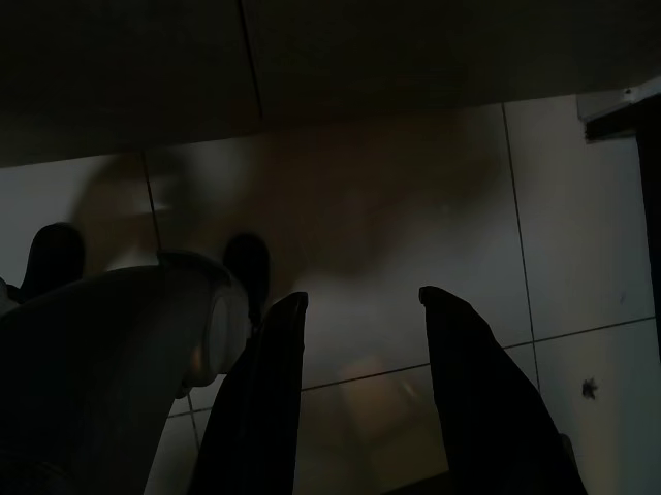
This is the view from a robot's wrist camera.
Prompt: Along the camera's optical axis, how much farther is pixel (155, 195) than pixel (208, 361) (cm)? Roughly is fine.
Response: 32

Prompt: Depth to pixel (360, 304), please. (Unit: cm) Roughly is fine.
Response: 63

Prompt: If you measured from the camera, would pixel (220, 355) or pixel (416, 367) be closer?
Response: pixel (220, 355)

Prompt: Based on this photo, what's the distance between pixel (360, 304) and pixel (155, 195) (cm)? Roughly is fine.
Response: 33

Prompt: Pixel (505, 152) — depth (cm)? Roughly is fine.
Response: 64

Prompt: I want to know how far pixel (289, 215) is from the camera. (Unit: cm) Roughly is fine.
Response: 60

